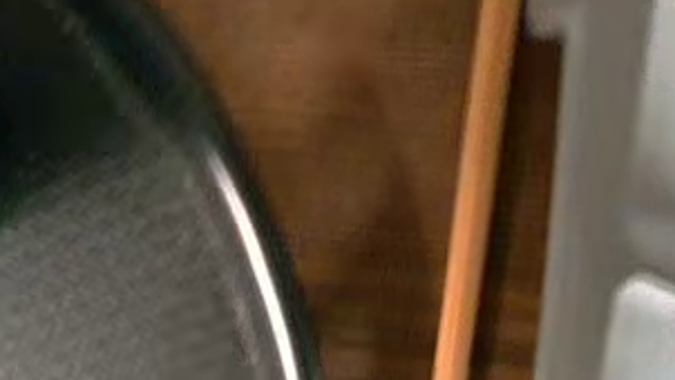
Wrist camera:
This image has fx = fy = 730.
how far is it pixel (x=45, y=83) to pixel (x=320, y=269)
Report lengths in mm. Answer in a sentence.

It comes to 72 mm.

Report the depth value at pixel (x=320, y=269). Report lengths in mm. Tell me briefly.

Somewhere near 162 mm.

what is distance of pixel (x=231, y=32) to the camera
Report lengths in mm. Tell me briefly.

Estimated at 158 mm.

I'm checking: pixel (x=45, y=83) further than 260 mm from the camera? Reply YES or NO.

NO

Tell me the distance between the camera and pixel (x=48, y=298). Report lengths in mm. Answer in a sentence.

The camera is 161 mm from pixel (x=48, y=298).

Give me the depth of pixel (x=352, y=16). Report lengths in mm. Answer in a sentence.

Pixel (x=352, y=16) sits about 157 mm away.

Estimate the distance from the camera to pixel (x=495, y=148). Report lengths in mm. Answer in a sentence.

The camera is 159 mm from pixel (x=495, y=148).

